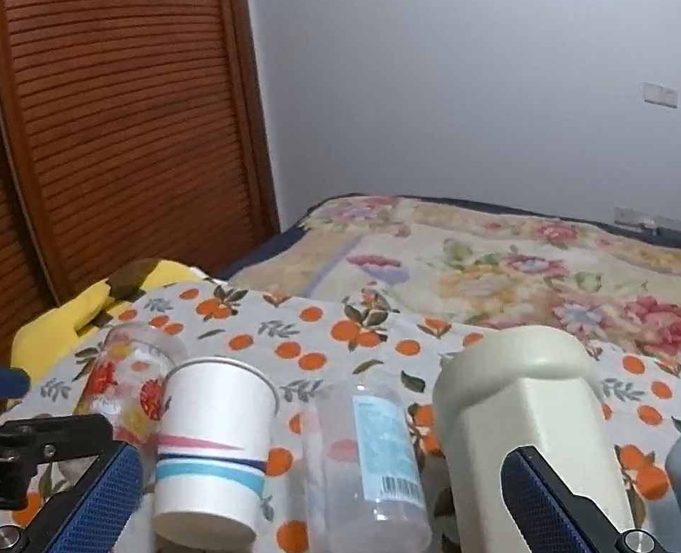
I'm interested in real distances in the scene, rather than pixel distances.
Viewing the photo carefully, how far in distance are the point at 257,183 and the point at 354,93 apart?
3.263 feet

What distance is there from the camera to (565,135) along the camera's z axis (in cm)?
173.2

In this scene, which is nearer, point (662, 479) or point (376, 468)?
point (376, 468)

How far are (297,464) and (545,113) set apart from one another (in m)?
1.96

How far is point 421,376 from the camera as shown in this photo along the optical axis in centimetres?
30.0

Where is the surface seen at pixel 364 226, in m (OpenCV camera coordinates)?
(0.066, -0.135, 1.189)

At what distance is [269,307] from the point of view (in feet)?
1.28

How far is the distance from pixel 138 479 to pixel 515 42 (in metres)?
2.05

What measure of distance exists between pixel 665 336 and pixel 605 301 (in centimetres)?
16.5

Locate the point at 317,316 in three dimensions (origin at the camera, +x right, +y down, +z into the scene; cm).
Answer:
(-2.0, 3.4, 37.5)

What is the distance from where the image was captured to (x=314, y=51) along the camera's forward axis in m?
1.99

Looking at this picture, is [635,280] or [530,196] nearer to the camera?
[635,280]

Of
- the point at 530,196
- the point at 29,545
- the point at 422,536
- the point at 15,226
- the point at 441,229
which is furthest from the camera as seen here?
the point at 530,196

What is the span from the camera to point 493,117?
183.1 centimetres

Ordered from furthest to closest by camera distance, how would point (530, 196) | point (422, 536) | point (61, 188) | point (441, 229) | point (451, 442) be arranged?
point (530, 196) → point (441, 229) → point (61, 188) → point (451, 442) → point (422, 536)

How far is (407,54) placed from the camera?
1836mm

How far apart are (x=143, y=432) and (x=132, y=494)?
13.7 cm

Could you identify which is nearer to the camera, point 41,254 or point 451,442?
point 451,442

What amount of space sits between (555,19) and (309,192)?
1.55 metres

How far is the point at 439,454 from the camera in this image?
23.8 centimetres

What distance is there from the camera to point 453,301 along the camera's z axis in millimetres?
874

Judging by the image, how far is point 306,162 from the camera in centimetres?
229.8

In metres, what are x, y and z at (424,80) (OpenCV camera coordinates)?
(0.391, -0.912, 1.870)
